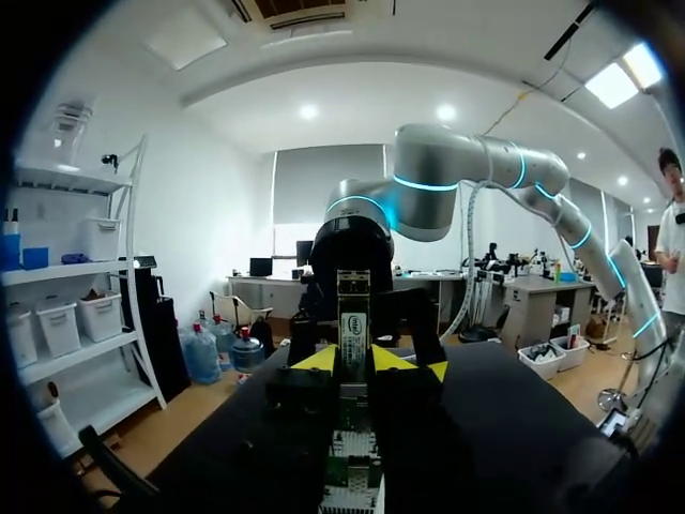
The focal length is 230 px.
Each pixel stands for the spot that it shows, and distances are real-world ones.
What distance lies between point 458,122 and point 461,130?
0.688 ft

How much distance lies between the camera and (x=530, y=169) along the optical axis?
0.976 feet

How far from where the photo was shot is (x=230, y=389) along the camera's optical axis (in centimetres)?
131.2

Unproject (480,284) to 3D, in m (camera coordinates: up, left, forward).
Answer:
(-0.251, -1.417, 2.224)

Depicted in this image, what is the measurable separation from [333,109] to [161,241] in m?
2.147

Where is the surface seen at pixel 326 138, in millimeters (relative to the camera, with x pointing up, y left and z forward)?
(1676, 355, 2729)

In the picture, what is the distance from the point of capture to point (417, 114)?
6.623 ft

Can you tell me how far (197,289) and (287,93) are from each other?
7.101 feet

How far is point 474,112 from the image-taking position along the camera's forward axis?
1777mm

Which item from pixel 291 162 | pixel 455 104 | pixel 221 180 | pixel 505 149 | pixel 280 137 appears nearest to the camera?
pixel 505 149

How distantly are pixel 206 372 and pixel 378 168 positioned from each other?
306.5 centimetres

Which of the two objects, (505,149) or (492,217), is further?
(492,217)

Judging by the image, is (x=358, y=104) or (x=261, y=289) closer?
(x=358, y=104)

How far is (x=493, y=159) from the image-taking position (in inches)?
10.83

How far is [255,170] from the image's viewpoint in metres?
3.021

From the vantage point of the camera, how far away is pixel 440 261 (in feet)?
9.090

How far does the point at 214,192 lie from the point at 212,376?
1973 mm

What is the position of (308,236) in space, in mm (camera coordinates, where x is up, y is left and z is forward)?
(357, 615, 3080)

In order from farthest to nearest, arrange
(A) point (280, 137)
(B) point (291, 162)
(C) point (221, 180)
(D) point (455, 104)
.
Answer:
(B) point (291, 162) → (A) point (280, 137) → (C) point (221, 180) → (D) point (455, 104)

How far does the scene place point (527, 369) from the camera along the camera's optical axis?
38.3 centimetres

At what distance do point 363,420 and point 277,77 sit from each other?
7.184ft

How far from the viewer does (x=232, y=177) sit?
2.502m

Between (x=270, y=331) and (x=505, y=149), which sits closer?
(x=505, y=149)
